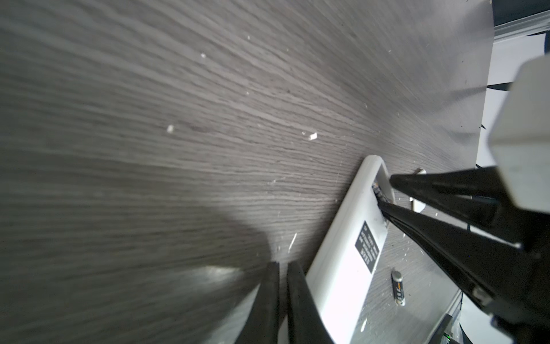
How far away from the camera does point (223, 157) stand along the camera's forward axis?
0.259 feet

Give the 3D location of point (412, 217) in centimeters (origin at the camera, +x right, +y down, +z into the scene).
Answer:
(8.7, 3.3, 12.8)

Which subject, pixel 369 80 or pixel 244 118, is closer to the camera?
pixel 244 118

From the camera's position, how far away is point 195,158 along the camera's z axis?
7.2 cm

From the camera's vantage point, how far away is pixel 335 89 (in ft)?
0.392

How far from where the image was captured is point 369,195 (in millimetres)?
130

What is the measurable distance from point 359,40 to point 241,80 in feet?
0.323

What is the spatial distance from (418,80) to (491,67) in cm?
66.2

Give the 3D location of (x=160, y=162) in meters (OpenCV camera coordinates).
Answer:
(-0.041, 0.000, 0.066)

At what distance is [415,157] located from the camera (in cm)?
22.3

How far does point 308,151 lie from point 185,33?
75 millimetres

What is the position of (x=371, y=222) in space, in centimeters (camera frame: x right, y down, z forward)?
(6.1, 3.7, 13.0)

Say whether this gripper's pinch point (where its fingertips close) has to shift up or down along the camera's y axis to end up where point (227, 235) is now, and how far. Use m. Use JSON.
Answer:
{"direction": "up", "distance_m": 0.022}

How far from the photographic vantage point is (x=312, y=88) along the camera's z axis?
0.107 meters

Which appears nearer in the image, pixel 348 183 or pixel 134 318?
pixel 134 318

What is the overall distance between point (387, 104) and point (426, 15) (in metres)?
0.127

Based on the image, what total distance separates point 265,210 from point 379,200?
3.66 inches

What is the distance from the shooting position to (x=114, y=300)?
6.1cm

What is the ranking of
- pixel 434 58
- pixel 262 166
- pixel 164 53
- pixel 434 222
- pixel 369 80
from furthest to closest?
1. pixel 434 58
2. pixel 369 80
3. pixel 434 222
4. pixel 262 166
5. pixel 164 53

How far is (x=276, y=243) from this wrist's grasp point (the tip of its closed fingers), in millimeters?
14

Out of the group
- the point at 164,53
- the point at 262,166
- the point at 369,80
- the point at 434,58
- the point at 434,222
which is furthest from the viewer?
the point at 434,58

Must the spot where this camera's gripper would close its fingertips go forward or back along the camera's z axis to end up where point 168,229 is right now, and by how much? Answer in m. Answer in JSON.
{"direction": "back", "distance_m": 0.025}

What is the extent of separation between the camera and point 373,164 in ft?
0.461

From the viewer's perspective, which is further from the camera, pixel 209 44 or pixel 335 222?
pixel 335 222

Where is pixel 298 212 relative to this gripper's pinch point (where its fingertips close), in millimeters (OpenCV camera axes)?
(10, -25, 16)

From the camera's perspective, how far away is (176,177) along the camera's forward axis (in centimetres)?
6.9

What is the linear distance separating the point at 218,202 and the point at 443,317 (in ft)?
1.990
